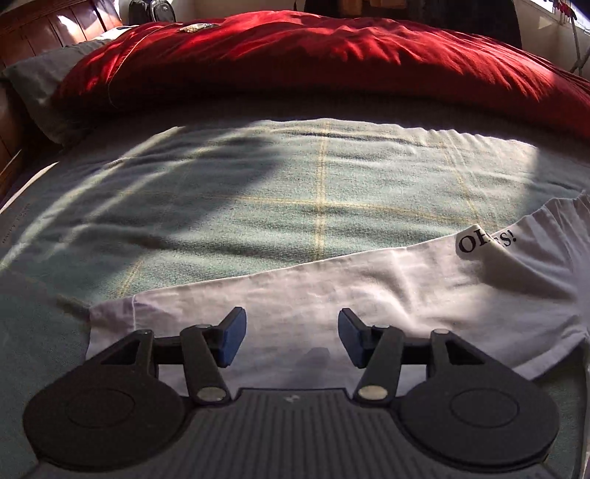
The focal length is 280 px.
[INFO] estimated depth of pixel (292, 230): 9 in.
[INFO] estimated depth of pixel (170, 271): 8 in.
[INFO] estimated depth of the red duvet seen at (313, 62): 15 in.
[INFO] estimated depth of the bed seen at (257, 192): 11 in.
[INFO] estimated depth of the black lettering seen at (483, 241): 8 in.
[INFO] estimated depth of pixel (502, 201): 9 in.
